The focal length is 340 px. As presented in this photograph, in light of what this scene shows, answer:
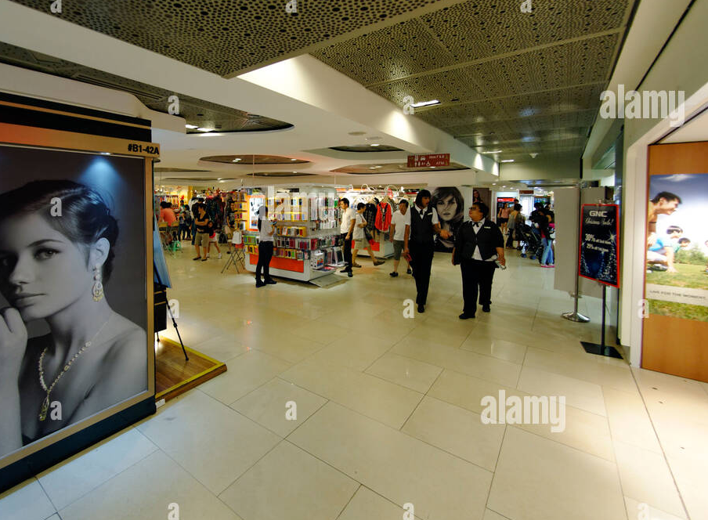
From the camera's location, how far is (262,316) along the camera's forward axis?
5.42 m

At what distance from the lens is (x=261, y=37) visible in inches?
69.9

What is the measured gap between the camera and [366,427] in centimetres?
295

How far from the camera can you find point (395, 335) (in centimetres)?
498

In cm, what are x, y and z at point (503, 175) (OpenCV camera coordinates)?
(540, -333, 1427)

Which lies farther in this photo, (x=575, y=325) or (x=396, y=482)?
(x=575, y=325)

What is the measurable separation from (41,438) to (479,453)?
3170mm

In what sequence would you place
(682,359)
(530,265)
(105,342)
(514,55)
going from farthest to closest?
(530,265) > (682,359) > (514,55) > (105,342)

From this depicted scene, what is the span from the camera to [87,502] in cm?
192

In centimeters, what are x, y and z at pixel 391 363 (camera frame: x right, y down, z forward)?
(35, 117, 411)

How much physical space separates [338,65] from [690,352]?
4.85 metres

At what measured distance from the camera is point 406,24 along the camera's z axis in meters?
2.79

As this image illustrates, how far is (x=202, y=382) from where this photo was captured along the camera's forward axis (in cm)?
334

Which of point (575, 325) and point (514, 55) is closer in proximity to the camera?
point (514, 55)

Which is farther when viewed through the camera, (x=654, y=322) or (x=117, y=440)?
(x=654, y=322)

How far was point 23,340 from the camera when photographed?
1.93 metres

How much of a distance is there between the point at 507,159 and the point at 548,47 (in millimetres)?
9947

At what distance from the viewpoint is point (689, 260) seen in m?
4.35

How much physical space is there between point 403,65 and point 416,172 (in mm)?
7159

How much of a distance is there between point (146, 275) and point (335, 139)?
349cm

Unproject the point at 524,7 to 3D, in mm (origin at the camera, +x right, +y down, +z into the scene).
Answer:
(1169, -1834, 2649)

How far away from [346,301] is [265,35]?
17.1 feet

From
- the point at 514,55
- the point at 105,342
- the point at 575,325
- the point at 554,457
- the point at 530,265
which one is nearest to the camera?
the point at 105,342
